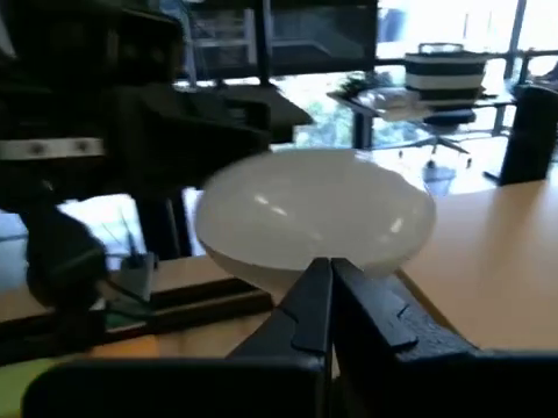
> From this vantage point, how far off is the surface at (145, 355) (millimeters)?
484 millimeters
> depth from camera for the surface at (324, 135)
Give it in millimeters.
3363 millimeters
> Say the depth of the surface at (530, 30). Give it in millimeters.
3290 millimeters
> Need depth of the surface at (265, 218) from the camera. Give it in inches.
5.7 inches
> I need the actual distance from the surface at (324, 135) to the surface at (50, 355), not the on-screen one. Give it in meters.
3.076 meters
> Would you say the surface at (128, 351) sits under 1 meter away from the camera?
Yep
